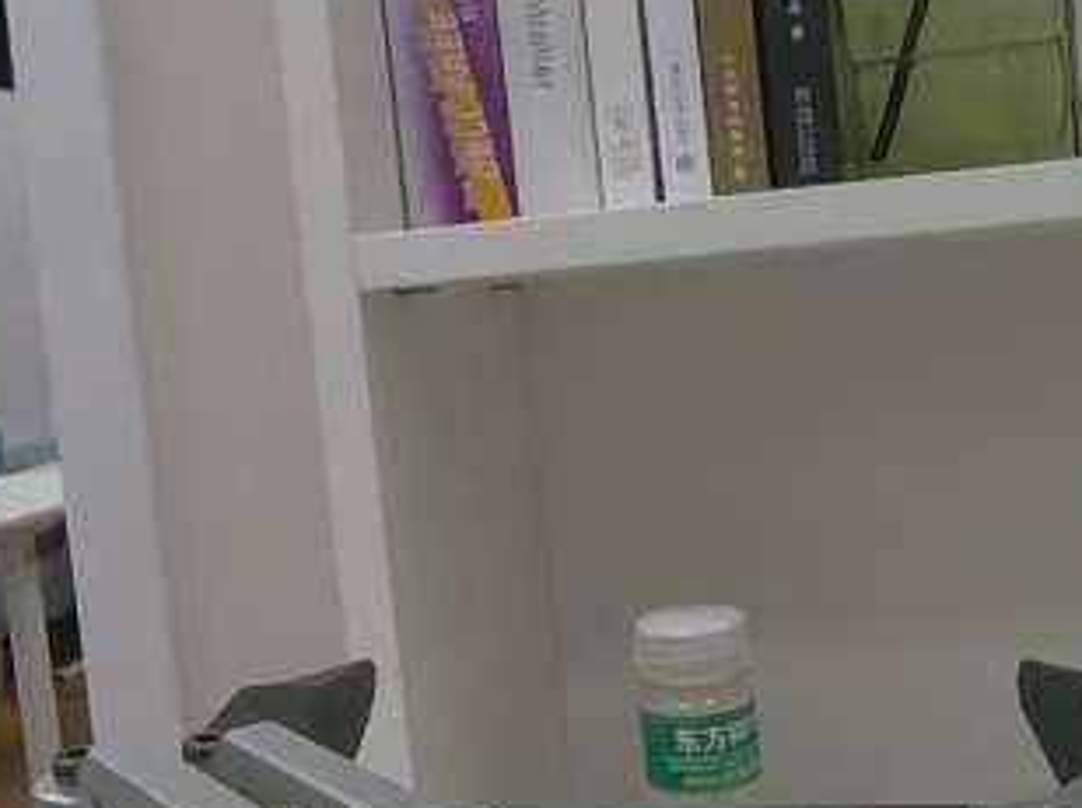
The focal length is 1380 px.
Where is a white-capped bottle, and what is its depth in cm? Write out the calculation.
Location: (695, 701)
Edges: (637, 705), (756, 696)
Apparent size = √((756 - 637)² + (705 - 696)²) = 119 px
Real size ≈ 4.1 cm
Depth = focal length × real size / apparent size = 1380 × 4.1 / 119 = 47.5 cm
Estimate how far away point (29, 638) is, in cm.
290.2
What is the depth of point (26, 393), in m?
5.070
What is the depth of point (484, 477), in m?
0.587
